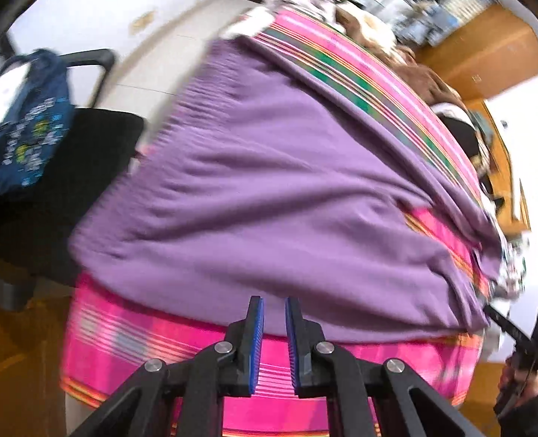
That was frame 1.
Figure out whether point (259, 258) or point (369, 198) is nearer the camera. Point (259, 258)
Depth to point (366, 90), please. 35 cm
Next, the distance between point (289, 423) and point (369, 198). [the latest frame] 26 cm
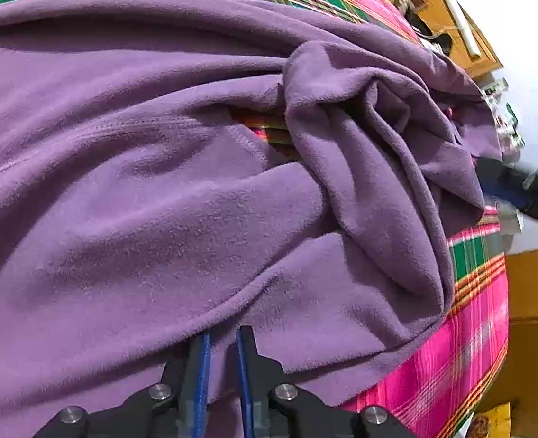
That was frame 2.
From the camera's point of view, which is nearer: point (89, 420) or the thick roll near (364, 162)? Point (89, 420)
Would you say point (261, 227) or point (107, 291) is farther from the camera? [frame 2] Point (261, 227)
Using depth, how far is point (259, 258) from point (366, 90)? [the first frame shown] 37 cm
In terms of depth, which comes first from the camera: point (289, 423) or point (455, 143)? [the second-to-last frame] Point (289, 423)
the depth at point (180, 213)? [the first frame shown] 17 cm
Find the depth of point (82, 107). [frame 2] 11 cm
